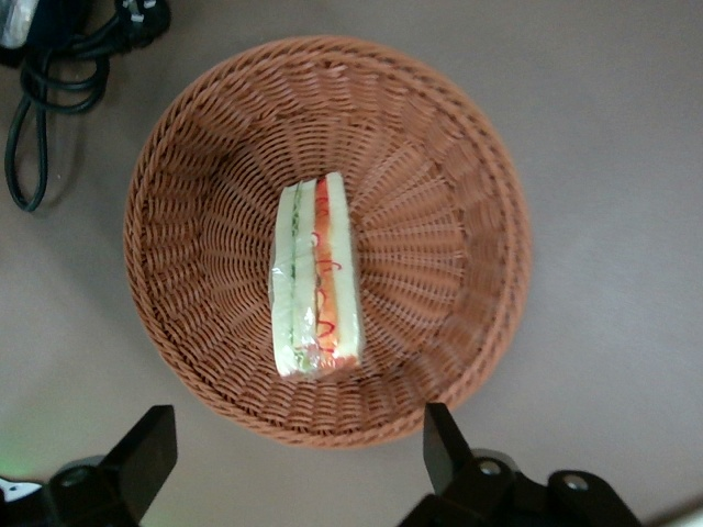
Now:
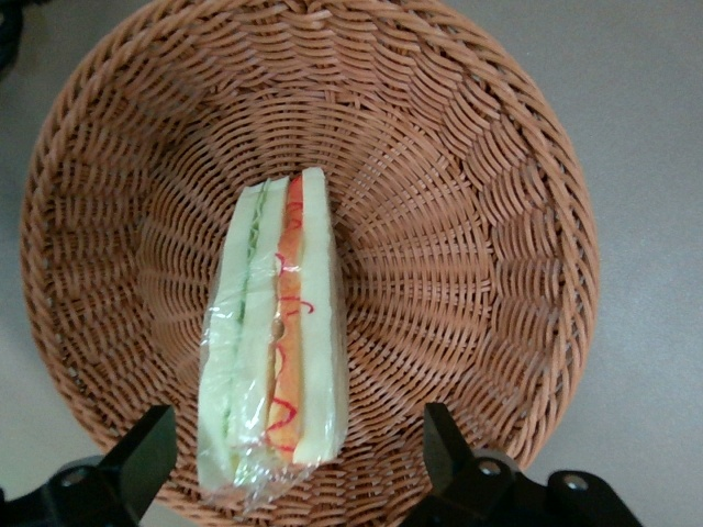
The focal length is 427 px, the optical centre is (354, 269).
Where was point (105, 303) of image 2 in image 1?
[180, 276]
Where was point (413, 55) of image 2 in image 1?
[403, 95]
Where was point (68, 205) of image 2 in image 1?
[156, 204]
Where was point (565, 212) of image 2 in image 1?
[506, 200]
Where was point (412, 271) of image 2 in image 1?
[406, 245]
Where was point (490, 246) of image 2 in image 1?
[461, 225]
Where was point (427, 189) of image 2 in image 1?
[416, 185]
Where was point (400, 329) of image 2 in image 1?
[398, 288]
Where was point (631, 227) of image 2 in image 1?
[561, 209]
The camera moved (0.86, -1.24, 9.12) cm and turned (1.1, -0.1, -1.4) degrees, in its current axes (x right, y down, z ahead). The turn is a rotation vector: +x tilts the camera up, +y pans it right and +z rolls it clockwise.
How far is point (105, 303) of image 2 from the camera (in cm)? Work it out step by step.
Match in image 1: (180, 276)
Lens distortion: small
Corrected for the turn = (180, 276) rotated by (-1.1, 0.1, 1.4) degrees = (181, 280)
Disparity in x = 181 - 105 = 76 px
Pixels from centre = 181 - 354 = -173 px
Depth = (focal length * move right - pixels from centre * move ahead) / disparity = (427 * 0.86 - (-173) * 9.12) / 76 = (367.22 - (-1577.76)) / 76 = 1944.98 / 76 = 25.6 cm
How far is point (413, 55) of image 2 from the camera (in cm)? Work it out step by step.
Match in image 1: (403, 95)
Lens distortion: small
Corrected for the turn = (403, 95) rotated by (-1.1, 0.1, 1.4) degrees = (407, 106)
Disparity in y = 106 - 55 = 51 px
Pixels from centre = 106 - 269 = -163 px
Depth = (focal length * move down - pixels from centre * move ahead) / disparity = (427 * (-1.24) - (-163) * 9.12) / 51 = (-529.48 - (-1486.56)) / 51 = 957.08 / 51 = 18.8 cm
